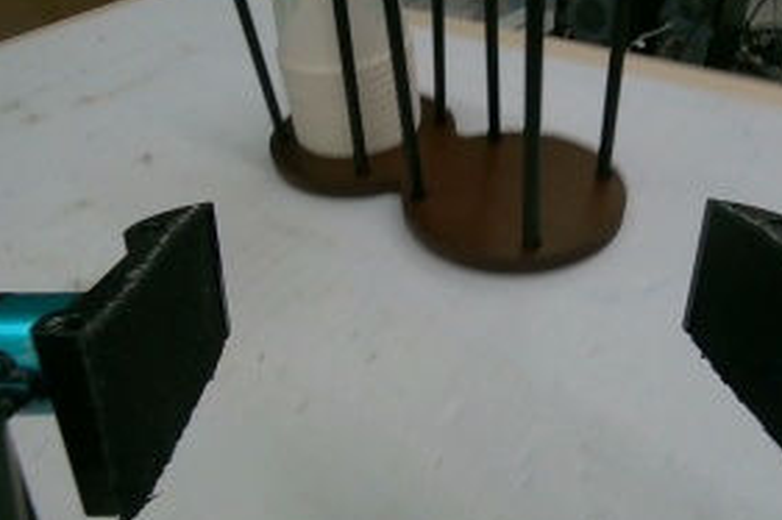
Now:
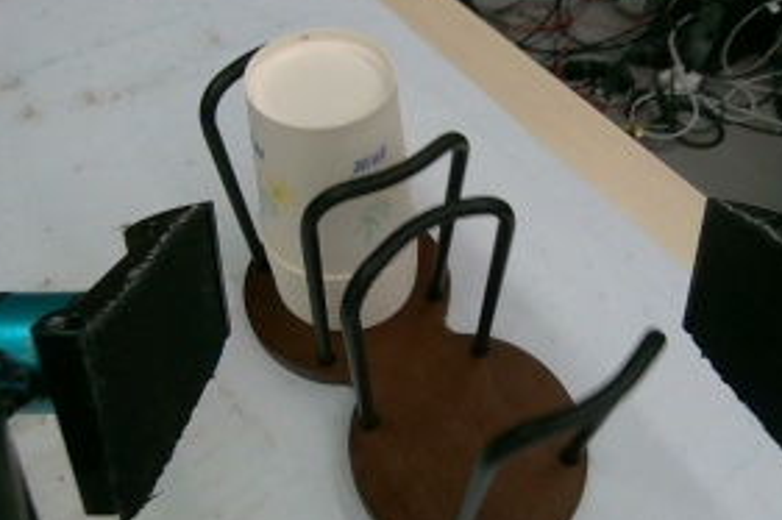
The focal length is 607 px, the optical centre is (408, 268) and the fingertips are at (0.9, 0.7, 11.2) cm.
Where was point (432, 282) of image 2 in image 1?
[437, 115]
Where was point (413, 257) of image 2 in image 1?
[416, 107]
